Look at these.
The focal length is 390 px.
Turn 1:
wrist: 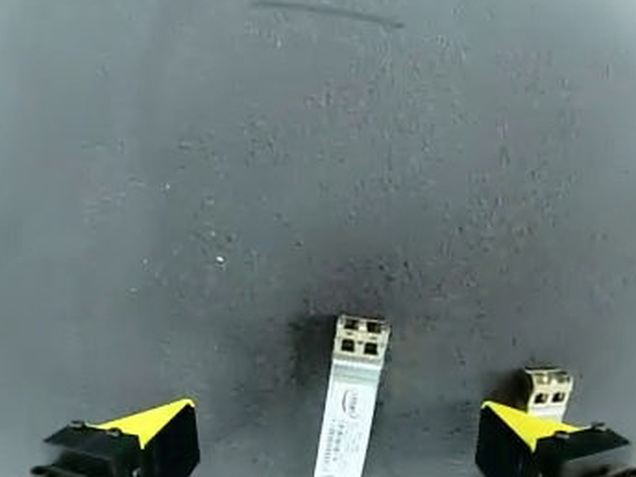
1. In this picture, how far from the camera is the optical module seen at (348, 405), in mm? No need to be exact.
101
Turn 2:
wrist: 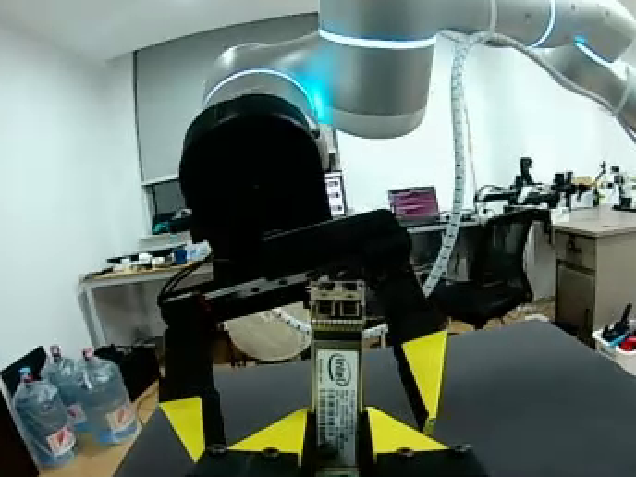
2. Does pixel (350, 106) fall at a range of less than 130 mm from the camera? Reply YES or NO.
NO
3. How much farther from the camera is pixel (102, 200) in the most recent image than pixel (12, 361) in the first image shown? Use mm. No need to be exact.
2675
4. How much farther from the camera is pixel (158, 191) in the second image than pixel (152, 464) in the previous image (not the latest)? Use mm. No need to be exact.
3203
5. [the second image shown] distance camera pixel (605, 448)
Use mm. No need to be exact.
275
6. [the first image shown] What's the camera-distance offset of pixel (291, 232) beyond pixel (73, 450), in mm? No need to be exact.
56
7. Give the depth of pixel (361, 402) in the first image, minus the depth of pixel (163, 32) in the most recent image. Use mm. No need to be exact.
-2616
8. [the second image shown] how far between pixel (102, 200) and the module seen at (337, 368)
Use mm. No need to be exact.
3238
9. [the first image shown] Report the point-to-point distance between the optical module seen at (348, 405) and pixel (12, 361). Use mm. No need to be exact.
145
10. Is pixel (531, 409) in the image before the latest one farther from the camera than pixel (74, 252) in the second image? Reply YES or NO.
NO
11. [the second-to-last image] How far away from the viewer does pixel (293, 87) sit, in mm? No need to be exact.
118
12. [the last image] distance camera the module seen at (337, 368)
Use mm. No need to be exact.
97
